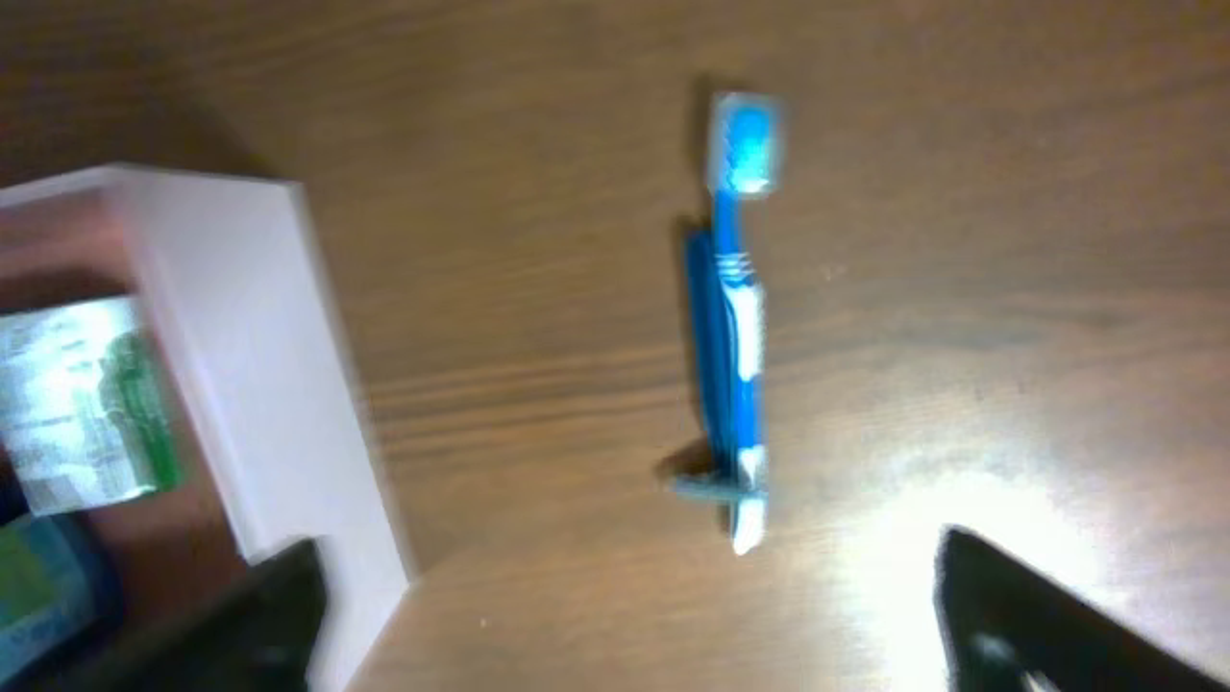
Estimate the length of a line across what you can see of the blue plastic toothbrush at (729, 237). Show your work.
Physical size ≈ 16.7 cm
Edges: (720, 500), (734, 92)
Apparent size = √((734 − 720)² + (500 − 92)²) = 408 px
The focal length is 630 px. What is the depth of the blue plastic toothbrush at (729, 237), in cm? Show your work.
Distance from the camera = focal length × physical size ÷ apparent size = 630 × 16.7 ÷ 408 = 25.8 cm
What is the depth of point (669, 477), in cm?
28.0
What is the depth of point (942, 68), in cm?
24.1
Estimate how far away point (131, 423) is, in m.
0.26
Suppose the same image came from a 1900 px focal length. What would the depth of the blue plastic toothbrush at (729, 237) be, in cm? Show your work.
Distance from the camera = focal length × physical size ÷ apparent size = 1900 × 16.7 ÷ 408 = 77.8 cm
